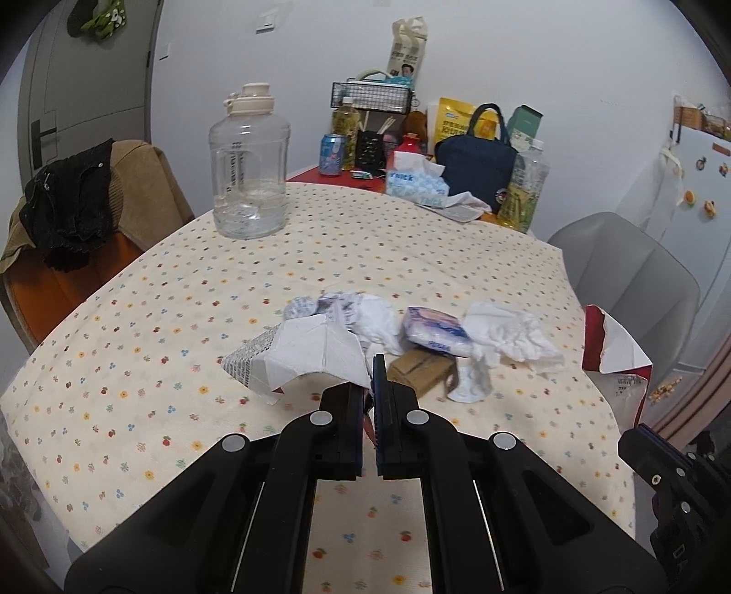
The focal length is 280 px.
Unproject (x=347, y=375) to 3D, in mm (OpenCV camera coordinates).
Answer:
(-6, 30, 99)

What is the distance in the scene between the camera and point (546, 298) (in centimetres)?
37.3

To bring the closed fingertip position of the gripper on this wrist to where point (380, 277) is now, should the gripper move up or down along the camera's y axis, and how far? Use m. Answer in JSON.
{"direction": "up", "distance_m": 0.054}

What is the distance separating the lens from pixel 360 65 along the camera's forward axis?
778 mm

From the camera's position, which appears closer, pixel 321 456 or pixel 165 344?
pixel 321 456

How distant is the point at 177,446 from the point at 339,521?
123mm

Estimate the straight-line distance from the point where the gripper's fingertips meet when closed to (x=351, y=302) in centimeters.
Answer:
8.0

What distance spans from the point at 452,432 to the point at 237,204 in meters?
0.392

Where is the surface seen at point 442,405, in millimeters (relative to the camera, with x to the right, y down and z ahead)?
(63, 93, 212)

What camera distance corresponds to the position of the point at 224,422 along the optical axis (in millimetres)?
171

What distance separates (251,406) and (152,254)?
28.8 cm

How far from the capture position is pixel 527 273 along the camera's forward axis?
0.428 metres

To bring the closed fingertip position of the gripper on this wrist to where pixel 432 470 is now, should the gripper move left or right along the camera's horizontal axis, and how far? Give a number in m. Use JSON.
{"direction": "right", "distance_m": 0.017}

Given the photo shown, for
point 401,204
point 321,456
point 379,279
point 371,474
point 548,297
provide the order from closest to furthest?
point 321,456
point 371,474
point 379,279
point 548,297
point 401,204

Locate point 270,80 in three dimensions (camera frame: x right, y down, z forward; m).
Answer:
(-0.389, -0.871, 0.865)

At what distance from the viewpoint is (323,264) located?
0.355m

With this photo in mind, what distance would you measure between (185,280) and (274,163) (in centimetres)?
20.1

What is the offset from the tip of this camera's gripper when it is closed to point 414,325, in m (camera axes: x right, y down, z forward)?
(0.038, -0.009, 0.086)

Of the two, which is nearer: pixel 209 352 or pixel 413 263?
pixel 209 352

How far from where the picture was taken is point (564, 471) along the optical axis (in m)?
0.157

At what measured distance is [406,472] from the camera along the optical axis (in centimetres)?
6.6

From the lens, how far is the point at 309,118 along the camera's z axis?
937 millimetres

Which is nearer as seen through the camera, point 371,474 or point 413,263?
point 371,474

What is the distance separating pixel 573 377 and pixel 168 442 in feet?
1.296

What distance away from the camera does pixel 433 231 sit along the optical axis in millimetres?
493

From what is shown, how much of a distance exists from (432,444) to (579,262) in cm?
74.6

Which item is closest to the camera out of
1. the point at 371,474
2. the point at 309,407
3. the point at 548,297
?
the point at 371,474
